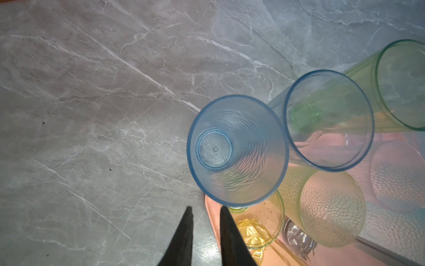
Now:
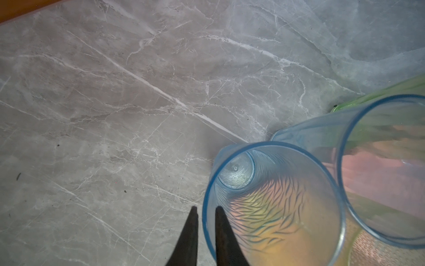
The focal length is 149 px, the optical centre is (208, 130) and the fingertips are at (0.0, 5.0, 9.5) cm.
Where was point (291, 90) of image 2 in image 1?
[262, 86]
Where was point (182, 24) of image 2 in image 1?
[173, 25]
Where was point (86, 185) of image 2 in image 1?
[70, 163]
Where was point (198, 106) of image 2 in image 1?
[185, 94]
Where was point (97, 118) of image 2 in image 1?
[88, 99]
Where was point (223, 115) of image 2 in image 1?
[206, 103]
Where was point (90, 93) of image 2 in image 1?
[82, 76]
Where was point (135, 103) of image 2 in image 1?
[126, 88]
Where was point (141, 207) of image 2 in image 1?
[126, 185]
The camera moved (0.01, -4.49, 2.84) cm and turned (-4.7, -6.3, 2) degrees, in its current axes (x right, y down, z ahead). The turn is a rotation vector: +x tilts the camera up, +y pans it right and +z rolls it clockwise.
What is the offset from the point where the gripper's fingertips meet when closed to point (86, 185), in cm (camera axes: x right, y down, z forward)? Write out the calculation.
Match in image 1: (70, 163)
Lens distortion: small
Corrected for the turn = (70, 163) rotated by (4.7, 6.3, -2) degrees = (100, 152)
Shift in y = 152 - 185 = -33 px
Pixels from centre = 152 - 130 = 22 px
Depth = (focal length * move down - pixels from centre * move ahead) / shift = (149 * (-4.49) - 22 * 2.84) / (-33) = (-669.01 - 62.48) / (-33) = -731.49 / (-33) = 22.2 cm
Right of the camera: about -18.0 cm
Down from the camera: about 7.7 cm
From the fingertips = (right, down, depth) - fingertips = (-18.0, 7.7, 22.2) - (0.0, 5.0, 9.5) = (-18.0, 2.7, 12.7) cm
Is that point where the fingertips would close? no
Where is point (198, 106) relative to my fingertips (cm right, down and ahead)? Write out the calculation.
Match in image 1: (185, 94)
Lens distortion: small
Corrected for the turn = (185, 94) rotated by (4.7, 6.3, -2) degrees = (200, 82)
Shift in y = 82 - 106 = -24 px
Pixels from centre = 82 - 130 = -48 px
Depth = (focal length * move down - pixels from centre * move ahead) / shift = (149 * (-4.49) - (-48) * 2.84) / (-24) = (-669.01 - (-136.32)) / (-24) = -532.69 / (-24) = 22.2 cm
Right of the camera: about -1.4 cm
Down from the camera: about -3.3 cm
From the fingertips = (right, down, depth) - fingertips = (-1.4, -3.3, 22.2) - (0.0, 5.0, 9.5) = (-1.4, -8.3, 12.7) cm
Is that point where the fingertips would close? no
